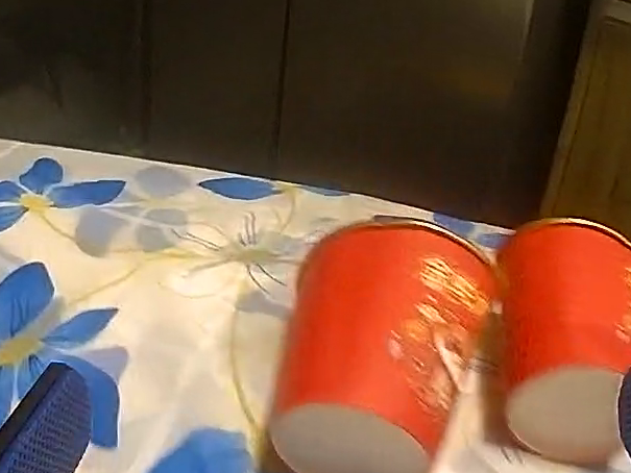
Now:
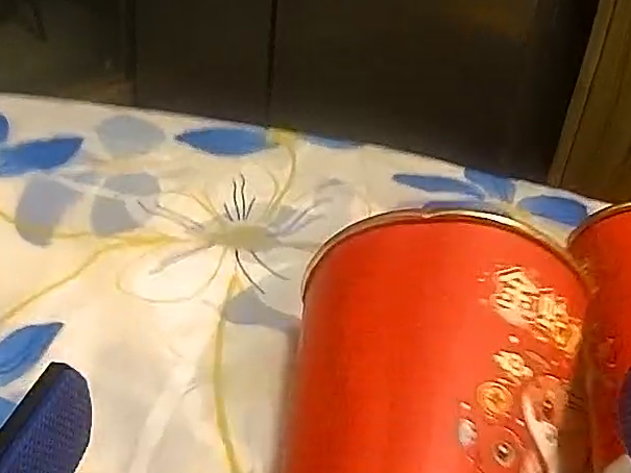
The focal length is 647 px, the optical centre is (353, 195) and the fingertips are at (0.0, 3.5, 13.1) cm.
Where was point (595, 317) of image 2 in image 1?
[510, 305]
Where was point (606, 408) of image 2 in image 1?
[512, 364]
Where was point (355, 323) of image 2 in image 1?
[326, 293]
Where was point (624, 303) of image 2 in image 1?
[530, 295]
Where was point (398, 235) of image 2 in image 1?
[354, 238]
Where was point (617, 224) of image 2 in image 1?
[531, 239]
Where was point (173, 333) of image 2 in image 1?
[200, 317]
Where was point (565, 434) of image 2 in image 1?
[486, 391]
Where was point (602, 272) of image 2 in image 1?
[515, 273]
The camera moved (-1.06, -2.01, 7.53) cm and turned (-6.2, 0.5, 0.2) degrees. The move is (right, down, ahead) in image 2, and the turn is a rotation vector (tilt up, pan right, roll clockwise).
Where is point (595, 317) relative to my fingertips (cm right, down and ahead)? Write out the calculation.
Match in image 1: (510, 305)
Lens distortion: too large to triangulate
Depth by eye ~ 17.4 cm
Right of the camera ~ 6.9 cm
Down from the camera ~ 3.5 cm
From the fingertips = (right, down, depth) - fingertips = (6.9, 3.5, 17.4) - (0.0, 3.5, 13.1) = (6.9, 0.0, 4.3) cm
Between the fingers? no
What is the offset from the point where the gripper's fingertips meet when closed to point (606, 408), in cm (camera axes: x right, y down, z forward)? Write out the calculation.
Match in image 1: (512, 364)
Lens distortion: too large to triangulate
Depth by eye ~ 15.2 cm
Right of the camera ~ 6.6 cm
Down from the camera ~ 5.5 cm
From the fingertips = (right, down, depth) - fingertips = (6.6, 5.5, 15.2) - (0.0, 3.5, 13.1) = (6.6, 2.0, 2.1) cm
Between the fingers? no
